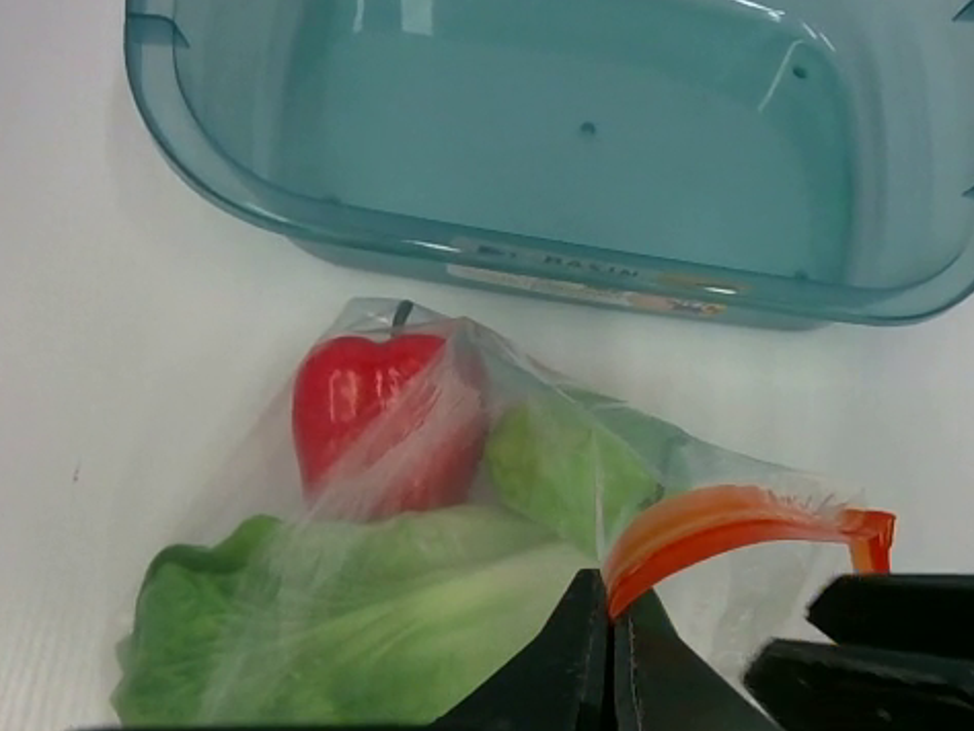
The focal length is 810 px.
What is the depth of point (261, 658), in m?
0.270
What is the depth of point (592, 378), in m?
0.381
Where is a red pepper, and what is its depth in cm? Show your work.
Position in the image: (387, 409)
Edge pixels: (295, 428), (486, 422)
Size in pixels = √((486 − 295)² + (428 − 422)²) = 191 px
Real size ≈ 7.4 cm
Distance from the camera = focal length × real size / size in pixels = 810 × 7.4 / 191 = 31.4 cm
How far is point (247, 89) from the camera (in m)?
0.348
